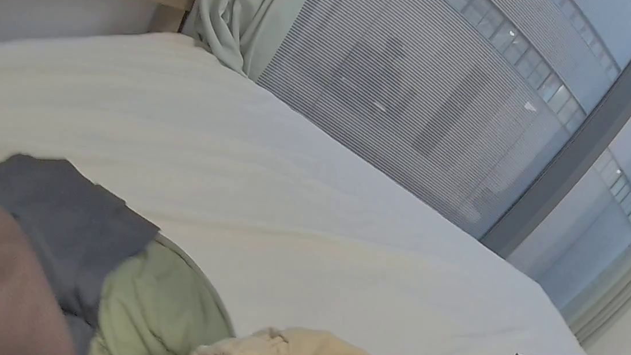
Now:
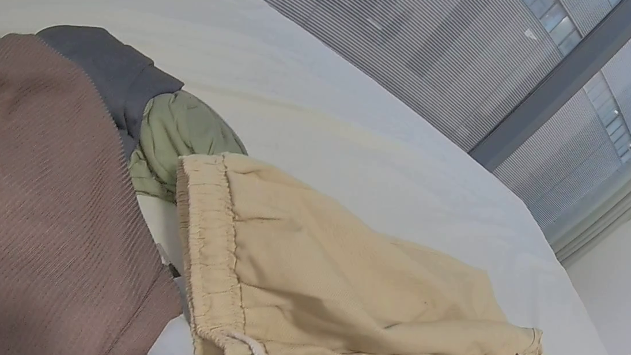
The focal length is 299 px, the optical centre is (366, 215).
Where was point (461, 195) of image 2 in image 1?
[478, 302]
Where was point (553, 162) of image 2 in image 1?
[567, 241]
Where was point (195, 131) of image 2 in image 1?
[165, 315]
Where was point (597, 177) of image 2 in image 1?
[612, 249]
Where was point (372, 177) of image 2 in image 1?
[383, 310]
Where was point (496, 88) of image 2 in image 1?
[505, 171]
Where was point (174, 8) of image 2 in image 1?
[169, 108]
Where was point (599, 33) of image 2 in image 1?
[604, 105]
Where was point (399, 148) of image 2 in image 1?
[411, 259]
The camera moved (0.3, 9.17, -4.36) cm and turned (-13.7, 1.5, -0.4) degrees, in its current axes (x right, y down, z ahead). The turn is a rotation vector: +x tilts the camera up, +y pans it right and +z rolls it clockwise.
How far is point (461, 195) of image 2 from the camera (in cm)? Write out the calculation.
Match in image 1: (478, 302)
Lens distortion: too large to triangulate
Estimated depth ≈ 74.0 cm
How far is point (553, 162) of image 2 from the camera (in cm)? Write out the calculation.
Match in image 1: (567, 241)
Lens distortion: too large to triangulate
Estimated depth ≈ 148.2 cm
